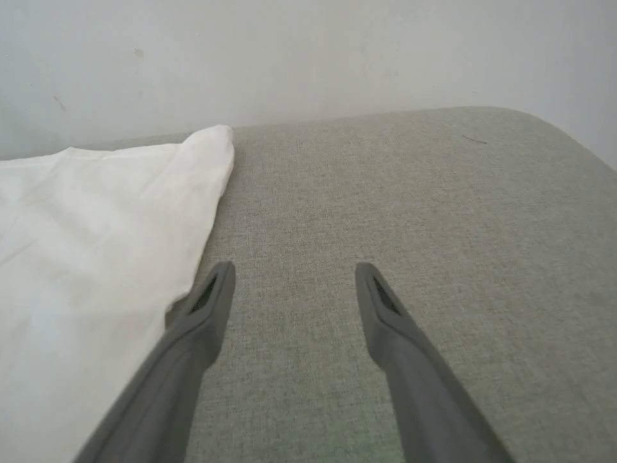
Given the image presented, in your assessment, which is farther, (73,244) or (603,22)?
(603,22)

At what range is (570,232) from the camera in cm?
20.0

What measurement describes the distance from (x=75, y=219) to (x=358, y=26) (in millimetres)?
362

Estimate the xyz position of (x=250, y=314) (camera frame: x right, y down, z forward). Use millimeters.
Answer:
(-29, 40, 153)

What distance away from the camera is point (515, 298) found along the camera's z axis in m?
0.16

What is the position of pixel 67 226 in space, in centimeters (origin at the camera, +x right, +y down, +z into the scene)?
(-15.4, -0.3, 19.3)

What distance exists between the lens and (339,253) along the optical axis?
0.593ft

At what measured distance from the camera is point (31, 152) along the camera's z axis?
17.14 inches

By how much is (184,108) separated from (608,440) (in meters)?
0.48

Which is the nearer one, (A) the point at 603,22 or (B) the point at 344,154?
(B) the point at 344,154

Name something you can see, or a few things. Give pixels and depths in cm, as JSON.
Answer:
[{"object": "white cloth", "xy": [47, 244], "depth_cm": 18.1}, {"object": "pale wall", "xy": [297, 58], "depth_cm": 39.1}]

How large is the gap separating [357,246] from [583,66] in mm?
494

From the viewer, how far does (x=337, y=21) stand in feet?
1.20

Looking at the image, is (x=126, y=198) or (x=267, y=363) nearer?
(x=267, y=363)

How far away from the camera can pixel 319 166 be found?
9.77 inches

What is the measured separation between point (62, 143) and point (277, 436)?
0.51m

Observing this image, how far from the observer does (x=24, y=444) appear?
0.363 feet

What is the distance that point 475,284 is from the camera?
0.17 m
